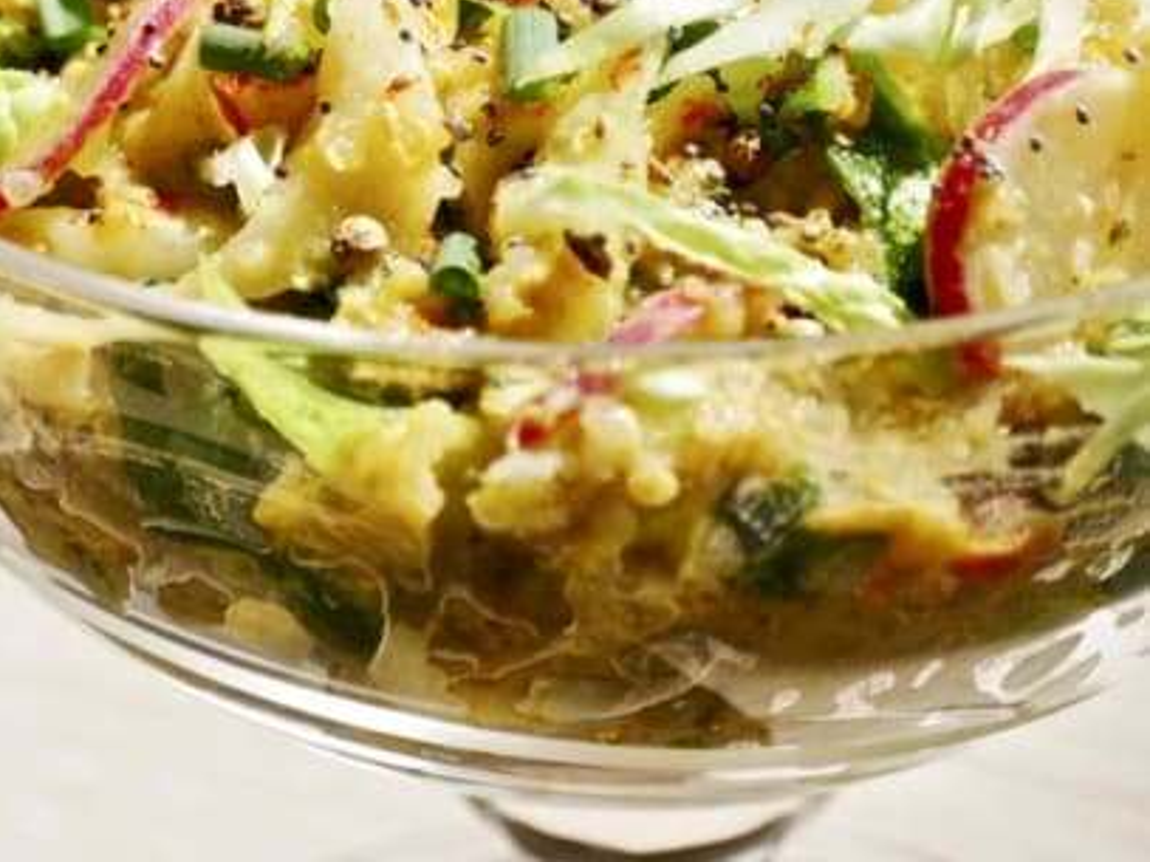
Operator: depth of the spot at pixel (566, 289)
Roughly is fine.
Robot: 0.34 m
Operator: depth of the shredded cabbage at (699, 244)
Roughly is fine.
Robot: 0.34 m
Operator: depth of the spot at pixel (947, 569)
Roughly is fine.
Robot: 0.32 m
Operator: depth of the spot at pixel (399, 213)
Roughly is fine.
Robot: 0.35 m
Operator: depth of the spot at pixel (357, 611)
Roughly is fine.
Robot: 0.33 m
